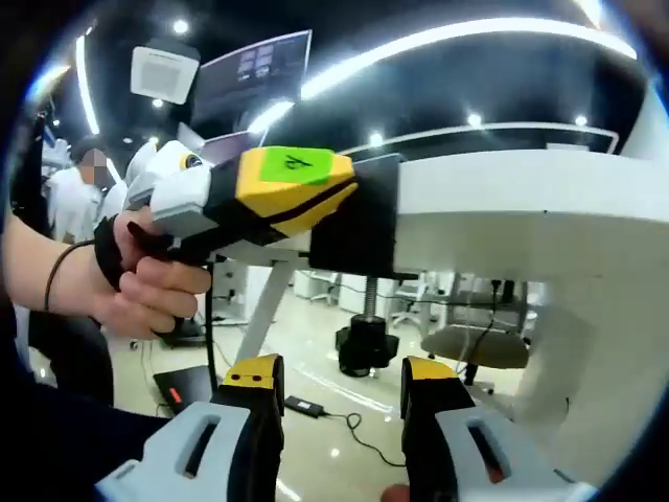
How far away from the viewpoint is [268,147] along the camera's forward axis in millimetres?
84

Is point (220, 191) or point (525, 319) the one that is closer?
point (220, 191)

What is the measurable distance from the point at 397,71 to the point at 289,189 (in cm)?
283.2

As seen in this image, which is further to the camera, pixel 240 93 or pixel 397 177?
pixel 240 93

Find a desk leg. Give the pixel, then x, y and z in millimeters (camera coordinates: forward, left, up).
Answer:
(261,303), at (556, 224, -140)

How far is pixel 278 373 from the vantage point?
0.271 feet

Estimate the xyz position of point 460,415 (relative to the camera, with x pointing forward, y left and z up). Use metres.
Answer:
(0.050, -0.038, -0.054)

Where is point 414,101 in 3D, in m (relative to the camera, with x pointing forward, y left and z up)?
(2.349, -0.924, 1.993)

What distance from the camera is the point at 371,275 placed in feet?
0.302

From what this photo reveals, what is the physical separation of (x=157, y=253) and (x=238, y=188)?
0.073 m

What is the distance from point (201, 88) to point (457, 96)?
2.761m

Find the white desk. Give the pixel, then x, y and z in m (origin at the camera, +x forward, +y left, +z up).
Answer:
(502, 209), at (0.062, -0.055, 0.015)

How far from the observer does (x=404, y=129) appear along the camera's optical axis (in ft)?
9.731

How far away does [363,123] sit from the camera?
303.6 cm

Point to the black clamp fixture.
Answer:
(355, 225)

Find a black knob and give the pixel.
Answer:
(366, 345)

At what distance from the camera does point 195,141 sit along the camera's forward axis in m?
1.230

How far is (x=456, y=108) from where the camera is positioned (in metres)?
2.221

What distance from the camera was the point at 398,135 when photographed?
3141mm

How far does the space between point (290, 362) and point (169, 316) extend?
4.865 ft

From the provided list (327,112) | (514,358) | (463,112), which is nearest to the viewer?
(514,358)
